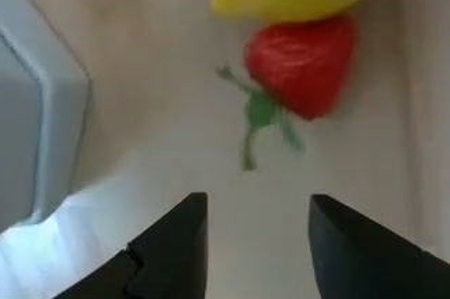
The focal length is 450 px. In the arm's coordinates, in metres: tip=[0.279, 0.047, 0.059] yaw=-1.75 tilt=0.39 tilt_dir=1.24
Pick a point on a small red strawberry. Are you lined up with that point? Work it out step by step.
Small red strawberry: pixel (299, 53)
Spot straight below the gripper: (314, 136)
Gap right in the image ≈ -0.002 m
Gap up in the image ≈ 0.034 m
Image right, in the arm's axes = (cos(yaw), sin(yaw)) = (cos(-1.75), sin(-1.75)) = (-0.178, -0.984)
Image up, in the arm's axes = (-sin(yaw), cos(yaw)) = (0.984, -0.178)
Move = gap right × image right + gap up × image up = -0.002 × (-0.178, -0.984) + 0.034 × (0.984, -0.178) = (0.034, -0.004) m
Goal = tip + move = (0.279, 0.047) + (0.034, -0.004) = (0.313, 0.043) m
Length of the move = √(0.034² + (-0.004)²) = 0.034 m
Lined up (within 0.02 m)? 0.034 ≥ 0.02, so no
